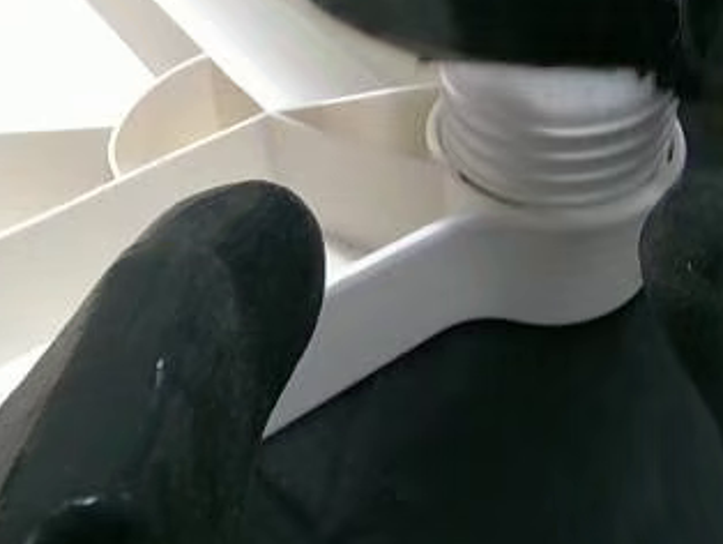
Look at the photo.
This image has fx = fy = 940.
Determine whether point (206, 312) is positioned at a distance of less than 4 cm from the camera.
no
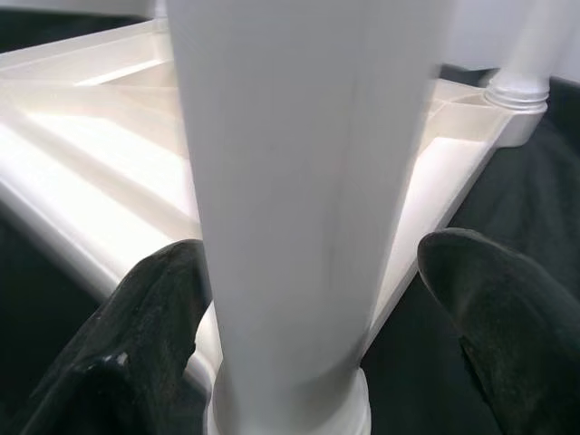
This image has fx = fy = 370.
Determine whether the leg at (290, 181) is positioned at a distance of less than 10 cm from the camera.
yes
